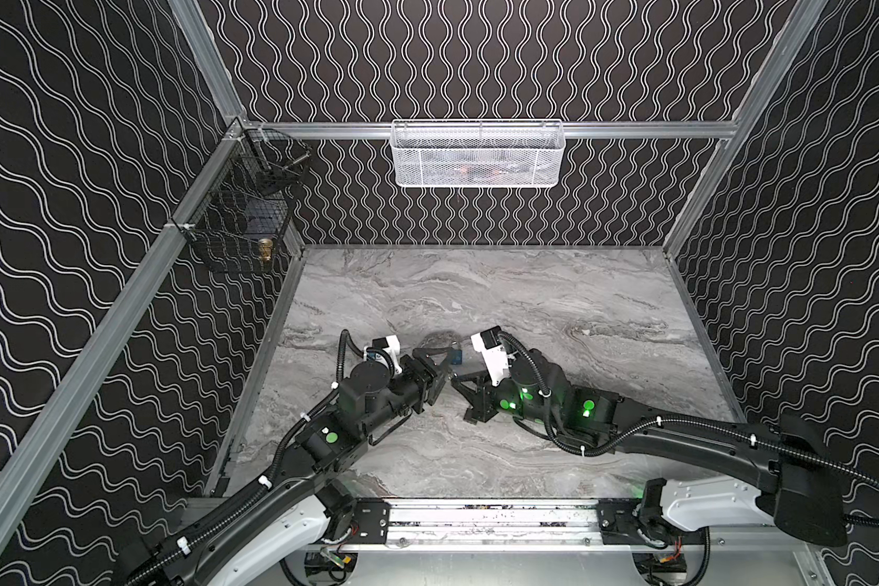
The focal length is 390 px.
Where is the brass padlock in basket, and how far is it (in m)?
(264, 244), 0.818 m
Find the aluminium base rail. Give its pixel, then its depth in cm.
(421, 524), 77.2 cm
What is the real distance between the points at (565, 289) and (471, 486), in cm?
58.3
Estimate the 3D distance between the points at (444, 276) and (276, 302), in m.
0.496
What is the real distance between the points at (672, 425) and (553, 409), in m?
0.150
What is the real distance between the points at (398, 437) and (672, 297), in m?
0.835
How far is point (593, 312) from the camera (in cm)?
107.7
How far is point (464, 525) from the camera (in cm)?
76.7
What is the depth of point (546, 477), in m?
0.815
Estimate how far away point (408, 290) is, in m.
1.123
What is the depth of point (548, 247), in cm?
126.4
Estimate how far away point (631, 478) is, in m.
0.814
